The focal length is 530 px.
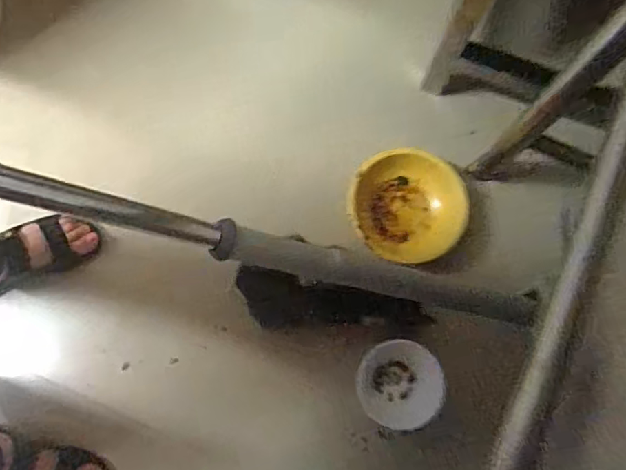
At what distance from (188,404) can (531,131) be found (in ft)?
2.26

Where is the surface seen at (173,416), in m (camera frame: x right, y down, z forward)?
(-0.231, 0.301, 0.884)

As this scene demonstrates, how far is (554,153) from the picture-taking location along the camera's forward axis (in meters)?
0.77

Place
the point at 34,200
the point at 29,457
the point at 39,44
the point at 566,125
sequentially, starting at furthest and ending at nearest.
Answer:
the point at 39,44, the point at 29,457, the point at 566,125, the point at 34,200

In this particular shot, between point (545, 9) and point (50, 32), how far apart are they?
96.4cm

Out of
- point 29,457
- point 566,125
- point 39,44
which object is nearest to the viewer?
point 566,125

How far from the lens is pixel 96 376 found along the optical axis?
894 mm

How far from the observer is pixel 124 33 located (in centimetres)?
112.8

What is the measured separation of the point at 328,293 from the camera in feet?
2.83

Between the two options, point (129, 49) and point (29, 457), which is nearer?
point (29, 457)

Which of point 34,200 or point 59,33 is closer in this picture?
point 34,200

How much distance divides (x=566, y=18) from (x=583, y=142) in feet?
1.23

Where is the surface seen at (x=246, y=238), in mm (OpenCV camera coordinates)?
(-64, 4, 508)

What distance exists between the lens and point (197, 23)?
45.63 inches

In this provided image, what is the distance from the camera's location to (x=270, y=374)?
34.73 inches

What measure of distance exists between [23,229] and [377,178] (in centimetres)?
59.7

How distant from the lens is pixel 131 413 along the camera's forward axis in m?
0.88

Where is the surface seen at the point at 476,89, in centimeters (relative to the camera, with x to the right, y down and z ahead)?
(29.5, -26.2, 96.5)

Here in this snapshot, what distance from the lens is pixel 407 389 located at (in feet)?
2.85

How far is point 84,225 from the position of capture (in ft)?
2.96

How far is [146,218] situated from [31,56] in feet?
2.67

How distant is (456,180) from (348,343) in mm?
331
